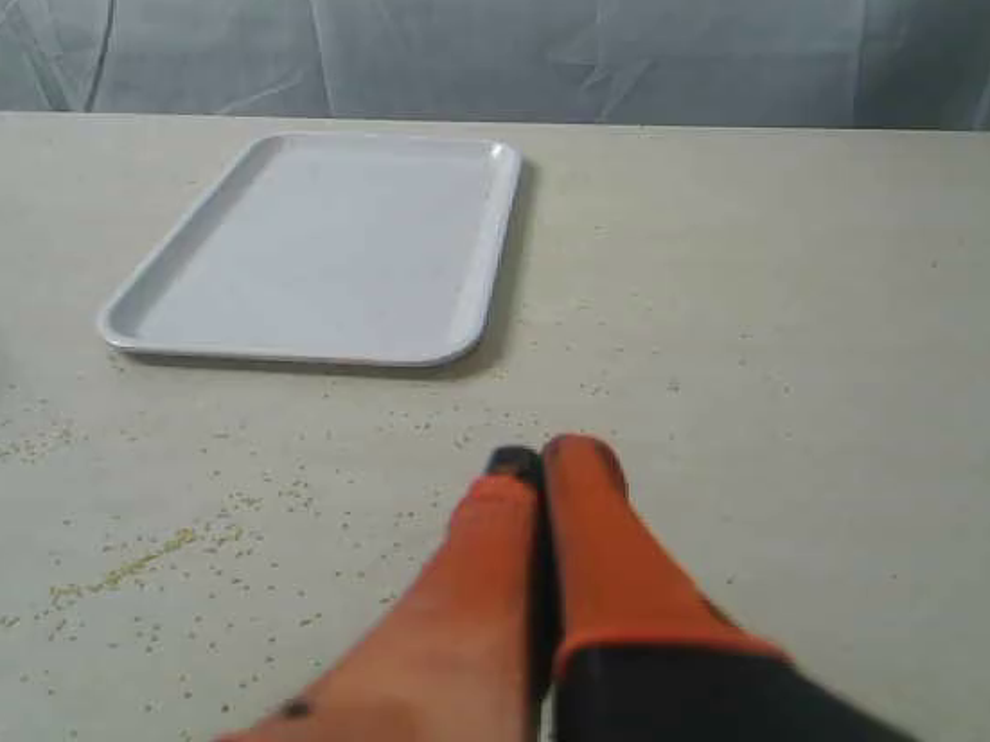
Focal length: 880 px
the tray near (324, 248) distance (gripper tips) (m): 0.423
